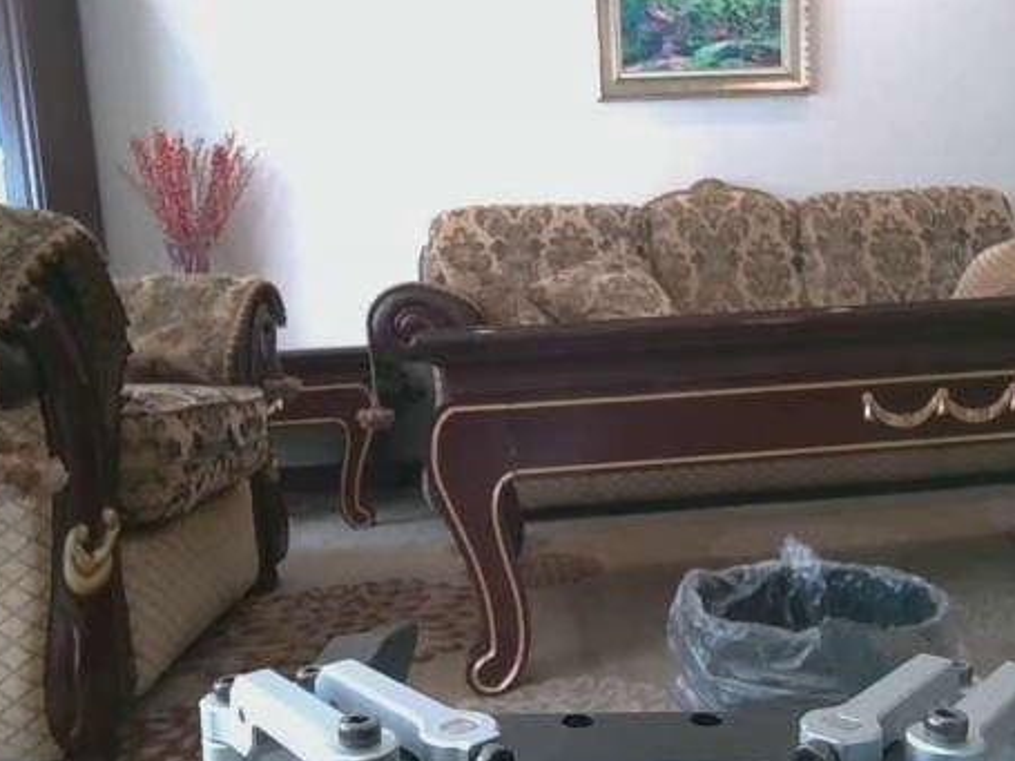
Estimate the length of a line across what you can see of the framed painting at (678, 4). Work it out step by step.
Physical span ~ 76.8 cm
Endpoints: (598, 4), (808, 4)
Span in the image = 808 - 598 = 210 px
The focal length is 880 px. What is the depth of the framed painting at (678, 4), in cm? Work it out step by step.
Depth = focal length * physical span / span in the image = 880 * 76.8 / 210 = 321.8 cm
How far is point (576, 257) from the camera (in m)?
2.89
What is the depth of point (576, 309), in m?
2.66
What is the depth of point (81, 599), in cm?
100.1
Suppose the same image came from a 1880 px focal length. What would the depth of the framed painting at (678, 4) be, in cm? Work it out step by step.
Depth = focal length * physical span / span in the image = 1880 * 76.8 / 210 = 687.5 cm
